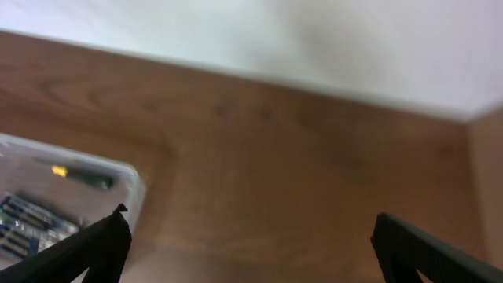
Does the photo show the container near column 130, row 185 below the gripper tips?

No.

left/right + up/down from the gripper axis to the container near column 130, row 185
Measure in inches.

It's 8in to the left and 7in down.

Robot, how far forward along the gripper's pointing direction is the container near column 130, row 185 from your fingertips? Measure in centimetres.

I'd say 30cm.

